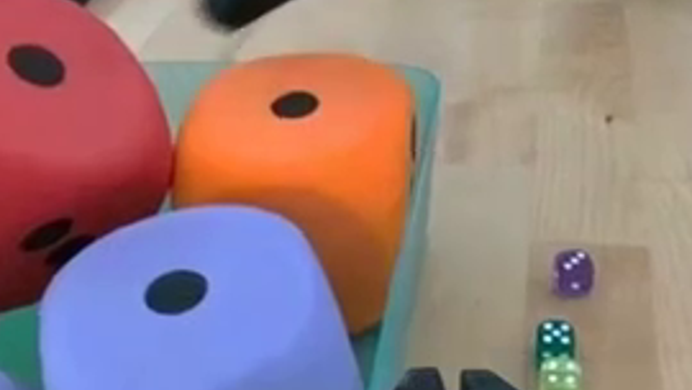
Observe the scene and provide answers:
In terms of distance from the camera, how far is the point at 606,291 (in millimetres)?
317

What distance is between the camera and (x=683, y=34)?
1.503 ft

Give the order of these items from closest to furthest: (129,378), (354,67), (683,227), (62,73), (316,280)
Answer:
(129,378), (316,280), (62,73), (354,67), (683,227)

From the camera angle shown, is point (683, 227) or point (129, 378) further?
point (683, 227)

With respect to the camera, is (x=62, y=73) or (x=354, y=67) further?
(x=354, y=67)

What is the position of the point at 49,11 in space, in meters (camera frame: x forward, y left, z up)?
(0.269, 0.093, 0.057)

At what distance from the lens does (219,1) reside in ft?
0.86

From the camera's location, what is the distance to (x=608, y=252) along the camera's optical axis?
333mm

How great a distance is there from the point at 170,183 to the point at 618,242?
0.596ft

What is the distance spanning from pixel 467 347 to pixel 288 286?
0.346ft

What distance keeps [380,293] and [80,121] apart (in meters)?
0.11

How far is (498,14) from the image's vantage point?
494 mm

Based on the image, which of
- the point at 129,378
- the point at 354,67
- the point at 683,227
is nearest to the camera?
the point at 129,378

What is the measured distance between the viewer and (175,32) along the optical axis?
0.51 metres

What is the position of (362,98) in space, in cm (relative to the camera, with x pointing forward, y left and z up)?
(29.0, -0.6, 3.3)

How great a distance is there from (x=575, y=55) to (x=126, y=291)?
310mm

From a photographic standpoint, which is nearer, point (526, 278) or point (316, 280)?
point (316, 280)

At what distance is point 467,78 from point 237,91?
7.16 inches

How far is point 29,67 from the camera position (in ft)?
0.83

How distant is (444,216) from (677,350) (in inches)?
4.42

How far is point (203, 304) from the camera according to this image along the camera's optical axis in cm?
21.9

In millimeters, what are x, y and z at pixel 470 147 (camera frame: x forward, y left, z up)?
(397, -60, 22)

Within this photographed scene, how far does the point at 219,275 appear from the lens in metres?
0.23
